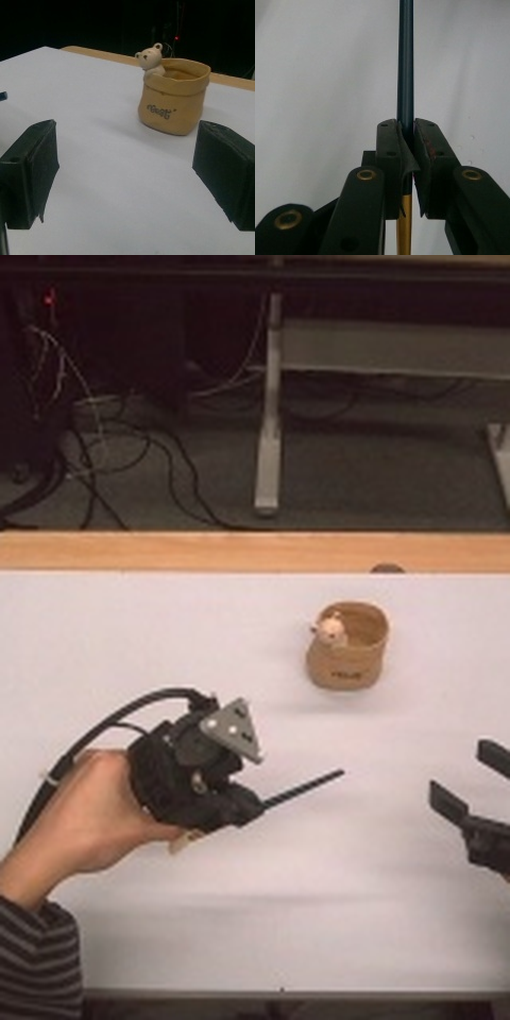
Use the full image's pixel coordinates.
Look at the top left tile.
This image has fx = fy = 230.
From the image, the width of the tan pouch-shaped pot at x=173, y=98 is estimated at 72 millimetres.
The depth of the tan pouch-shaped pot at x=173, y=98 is 265 millimetres.
